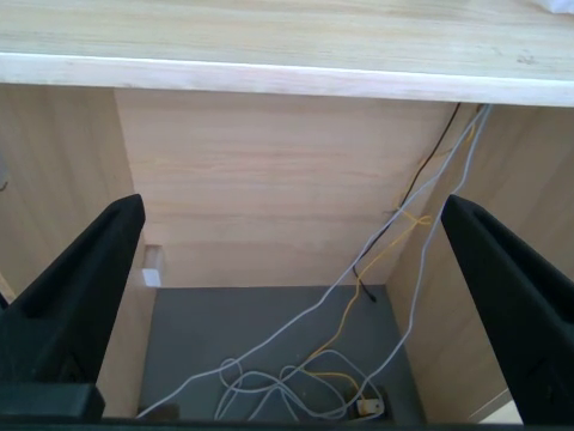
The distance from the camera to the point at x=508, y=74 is 27.4cm.
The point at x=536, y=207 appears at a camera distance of 68.8cm.
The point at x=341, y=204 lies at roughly 97.1cm from the camera.
